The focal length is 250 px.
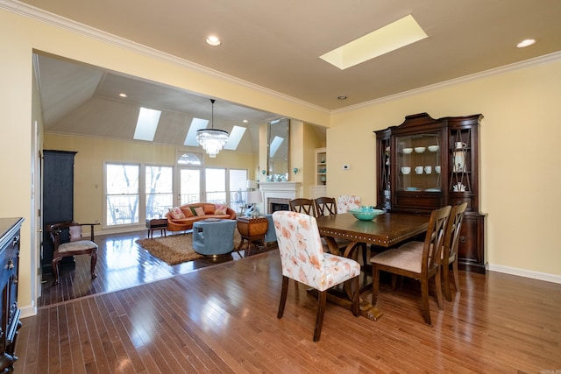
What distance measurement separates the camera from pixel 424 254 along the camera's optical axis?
2189mm

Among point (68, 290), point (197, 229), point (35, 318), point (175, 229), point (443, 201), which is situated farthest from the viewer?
point (175, 229)

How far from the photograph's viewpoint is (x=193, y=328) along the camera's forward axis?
2156 millimetres

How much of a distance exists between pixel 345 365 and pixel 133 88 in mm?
6024

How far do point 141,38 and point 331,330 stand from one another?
11.5 feet

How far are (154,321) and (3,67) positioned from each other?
8.62ft

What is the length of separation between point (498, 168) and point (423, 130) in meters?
1.10

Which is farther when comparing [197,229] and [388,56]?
[197,229]

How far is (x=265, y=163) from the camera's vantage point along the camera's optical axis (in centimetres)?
748

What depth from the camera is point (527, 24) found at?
2.50m

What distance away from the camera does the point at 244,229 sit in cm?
472

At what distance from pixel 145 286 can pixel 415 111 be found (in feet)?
15.8

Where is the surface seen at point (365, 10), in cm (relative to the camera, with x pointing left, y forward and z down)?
(-78, 230, -163)

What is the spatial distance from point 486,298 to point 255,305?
8.04 ft

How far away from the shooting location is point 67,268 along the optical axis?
382 cm

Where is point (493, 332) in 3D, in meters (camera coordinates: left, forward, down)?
(-1.76, 2.06, 1.20)

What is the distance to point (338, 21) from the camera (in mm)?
2463

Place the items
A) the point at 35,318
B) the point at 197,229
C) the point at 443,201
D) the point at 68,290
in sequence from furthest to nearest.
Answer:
the point at 197,229 > the point at 443,201 > the point at 68,290 > the point at 35,318

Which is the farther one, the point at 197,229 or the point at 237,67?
the point at 197,229

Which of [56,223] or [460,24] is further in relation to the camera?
[56,223]

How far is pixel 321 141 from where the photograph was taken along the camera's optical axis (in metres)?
6.99

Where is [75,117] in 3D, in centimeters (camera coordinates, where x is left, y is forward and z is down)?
(502, 614, -170)

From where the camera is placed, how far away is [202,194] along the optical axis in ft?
29.0
